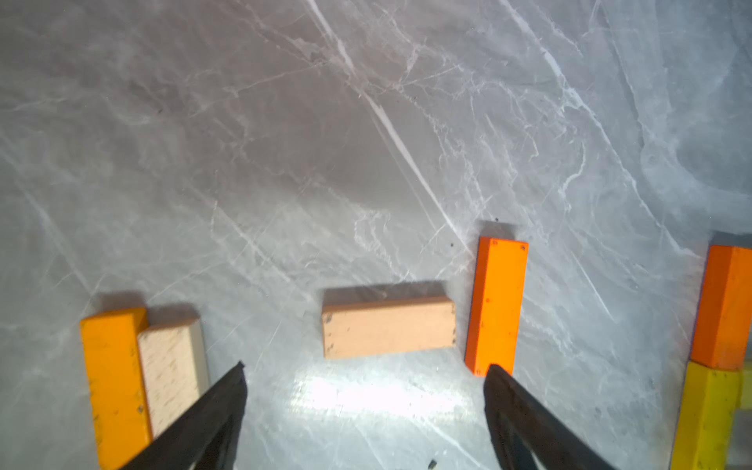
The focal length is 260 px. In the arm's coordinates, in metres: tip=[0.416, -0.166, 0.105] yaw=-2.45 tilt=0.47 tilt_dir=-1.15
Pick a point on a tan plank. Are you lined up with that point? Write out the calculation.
Tan plank: pixel (369, 328)
Going straight down, the gripper lands at: (352, 313)
Offset right in the picture ≈ 0.011 m
Offset up in the picture ≈ -0.010 m
Picture right, in the arm's axes = (cos(yaw), sin(yaw)) = (cos(-2.45), sin(-2.45)) = (-0.770, -0.638)
Picture up, in the arm's axes = (-sin(yaw), cos(yaw)) = (0.638, -0.770)
Move = offset right × picture right + offset up × picture up = 0.011 × (-0.770, -0.638) + (-0.010) × (0.638, -0.770) = (-0.015, 0.001) m
Target = tip + move = (0.416, -0.166) + (-0.015, 0.001) = (0.401, -0.165) m
Length of the move = √((-0.015)² + 0.001²) = 0.015 m
Lined up (within 0.02 m)? 0.015 < 0.02, so yes
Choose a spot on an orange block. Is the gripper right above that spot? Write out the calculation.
Orange block: pixel (502, 255)
Going straight down, the gripper lands at: (352, 313)
Offset right in the picture ≈ 0.103 m
Offset up in the picture ≈ 0.033 m
Picture right, in the arm's axes = (cos(yaw), sin(yaw)) = (cos(-2.45), sin(-2.45)) = (-0.770, -0.638)
Picture up, in the arm's axes = (-sin(yaw), cos(yaw)) = (0.638, -0.770)
Move = offset right × picture right + offset up × picture up = 0.103 × (-0.770, -0.638) + 0.033 × (0.638, -0.770) = (-0.058, -0.091) m
Target = tip + move = (0.416, -0.166) + (-0.058, -0.091) = (0.358, -0.257) m
Length of the move = √((-0.058)² + (-0.091)²) = 0.108 m
Lined up (within 0.02 m)? 0.108 ≥ 0.02, so no
